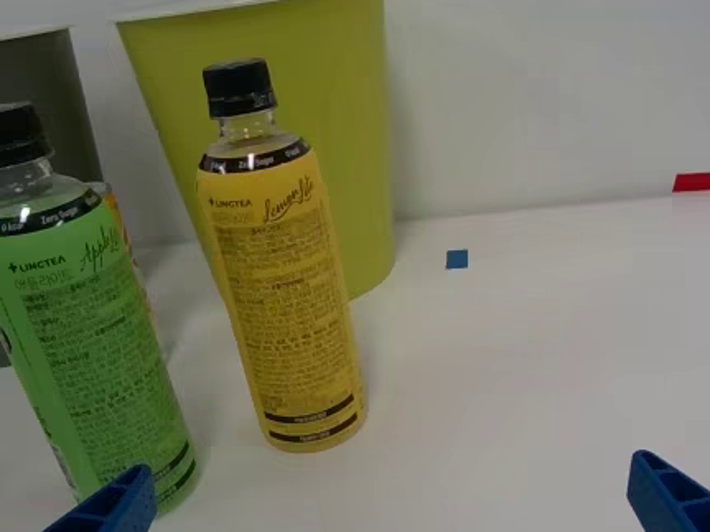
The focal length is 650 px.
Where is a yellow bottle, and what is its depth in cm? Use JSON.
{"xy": [280, 289], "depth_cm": 31.4}
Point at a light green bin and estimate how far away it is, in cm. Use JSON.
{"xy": [331, 107], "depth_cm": 44.7}
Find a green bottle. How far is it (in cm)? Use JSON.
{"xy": [89, 340], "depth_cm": 28.1}
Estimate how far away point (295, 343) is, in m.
0.329
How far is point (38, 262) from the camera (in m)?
0.258
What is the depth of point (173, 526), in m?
0.327
